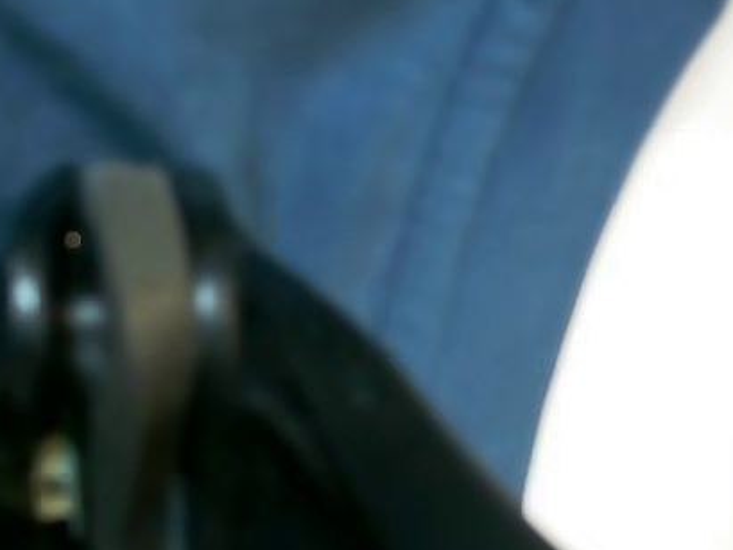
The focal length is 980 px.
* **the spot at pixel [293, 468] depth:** 8.0 cm.
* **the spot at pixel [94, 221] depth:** 9.5 cm.
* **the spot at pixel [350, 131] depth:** 12.4 cm.
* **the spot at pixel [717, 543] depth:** 15.1 cm.
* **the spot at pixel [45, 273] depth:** 9.4 cm.
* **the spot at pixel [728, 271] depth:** 14.9 cm.
